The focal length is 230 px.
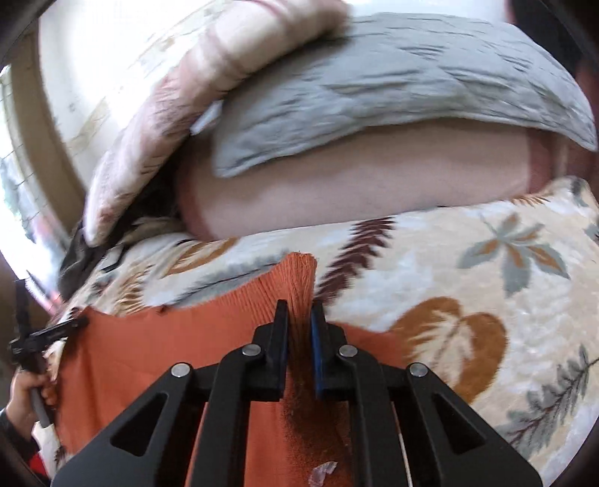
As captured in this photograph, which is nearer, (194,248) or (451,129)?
(451,129)

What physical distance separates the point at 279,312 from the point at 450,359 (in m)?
0.151

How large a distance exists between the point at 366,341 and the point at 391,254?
12.9cm

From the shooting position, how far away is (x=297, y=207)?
37.1 cm

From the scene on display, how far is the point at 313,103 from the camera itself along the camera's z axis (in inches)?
8.81

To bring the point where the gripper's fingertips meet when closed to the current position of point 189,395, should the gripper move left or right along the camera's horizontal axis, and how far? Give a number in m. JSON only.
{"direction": "left", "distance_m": 0.035}

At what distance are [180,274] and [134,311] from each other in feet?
0.370

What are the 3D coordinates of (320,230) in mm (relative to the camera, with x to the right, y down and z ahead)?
(35, -25, 346)

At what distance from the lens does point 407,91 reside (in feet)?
0.603

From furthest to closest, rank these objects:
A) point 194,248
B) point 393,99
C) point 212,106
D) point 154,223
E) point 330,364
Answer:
1. point 154,223
2. point 194,248
3. point 212,106
4. point 393,99
5. point 330,364

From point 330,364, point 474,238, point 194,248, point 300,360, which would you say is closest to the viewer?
point 330,364

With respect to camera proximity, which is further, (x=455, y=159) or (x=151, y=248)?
(x=151, y=248)

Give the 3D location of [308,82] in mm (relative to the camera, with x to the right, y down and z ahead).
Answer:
(12, -185, 211)

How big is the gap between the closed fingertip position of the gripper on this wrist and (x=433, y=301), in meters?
0.144

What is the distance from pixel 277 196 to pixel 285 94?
0.175 metres

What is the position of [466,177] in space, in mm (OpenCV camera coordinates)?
(255, -105, 267)

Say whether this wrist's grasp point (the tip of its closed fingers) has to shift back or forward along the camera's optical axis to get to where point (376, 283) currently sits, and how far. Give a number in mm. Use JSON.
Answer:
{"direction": "forward", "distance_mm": 101}

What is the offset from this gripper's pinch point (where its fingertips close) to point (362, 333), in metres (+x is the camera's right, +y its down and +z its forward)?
(0.050, 0.030, 0.036)

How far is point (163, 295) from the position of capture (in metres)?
0.330

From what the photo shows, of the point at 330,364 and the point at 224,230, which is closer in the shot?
the point at 330,364

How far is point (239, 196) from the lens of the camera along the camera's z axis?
0.389 meters

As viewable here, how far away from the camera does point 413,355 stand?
159 millimetres

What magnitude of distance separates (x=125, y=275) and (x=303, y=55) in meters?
0.524

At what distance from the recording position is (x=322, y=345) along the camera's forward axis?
0.269 feet

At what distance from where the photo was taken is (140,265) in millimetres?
418

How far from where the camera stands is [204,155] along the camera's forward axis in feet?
1.248

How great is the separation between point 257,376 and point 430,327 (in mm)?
170
